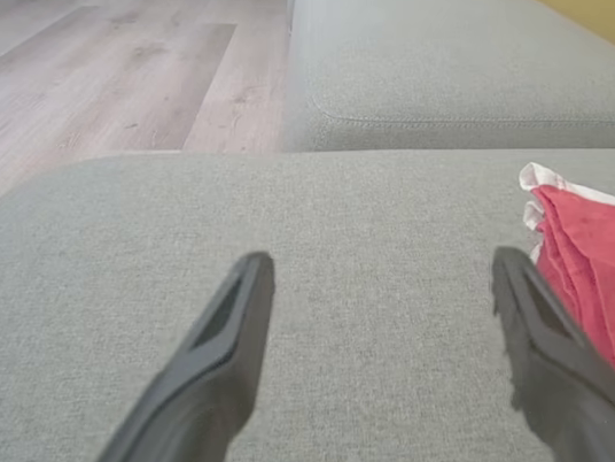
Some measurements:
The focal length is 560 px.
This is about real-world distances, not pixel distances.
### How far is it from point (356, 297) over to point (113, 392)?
0.128 m

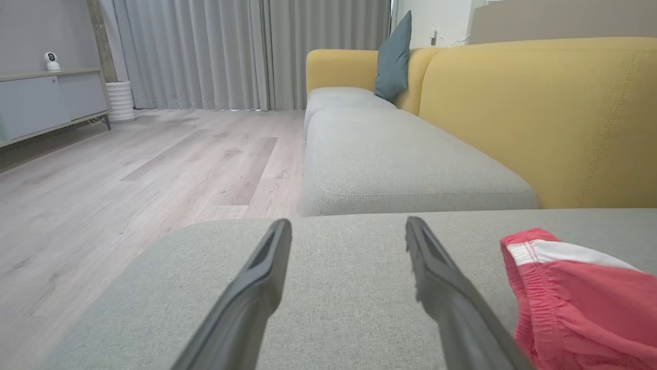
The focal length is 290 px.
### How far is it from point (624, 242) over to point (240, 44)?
3.788 m

